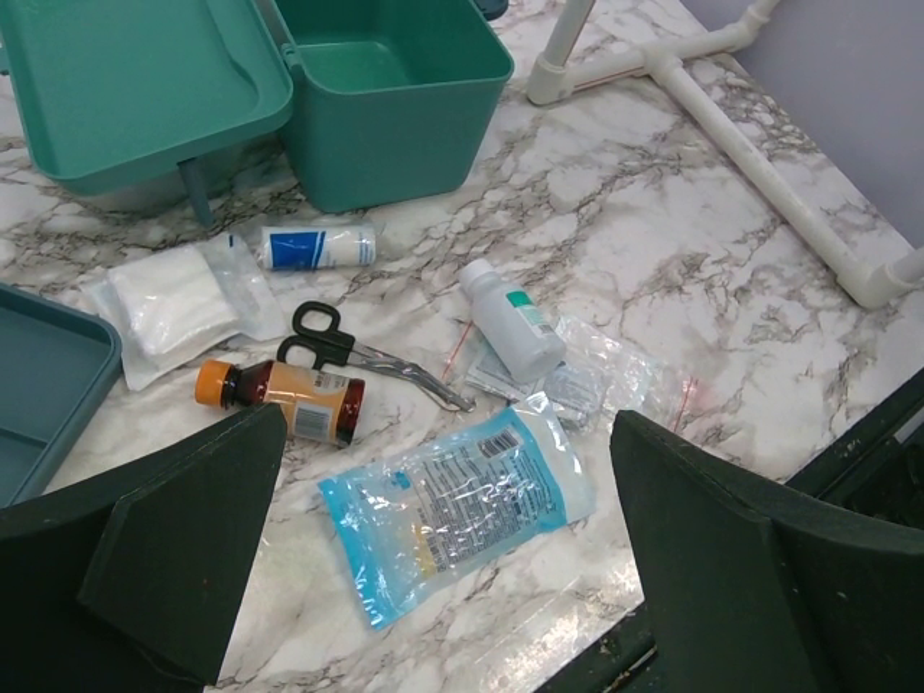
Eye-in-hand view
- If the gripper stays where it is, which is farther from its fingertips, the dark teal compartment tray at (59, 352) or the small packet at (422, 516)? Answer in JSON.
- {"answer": "dark teal compartment tray"}
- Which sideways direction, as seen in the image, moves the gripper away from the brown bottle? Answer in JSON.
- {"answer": "right"}
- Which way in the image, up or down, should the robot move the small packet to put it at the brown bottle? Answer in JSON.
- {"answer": "up"}
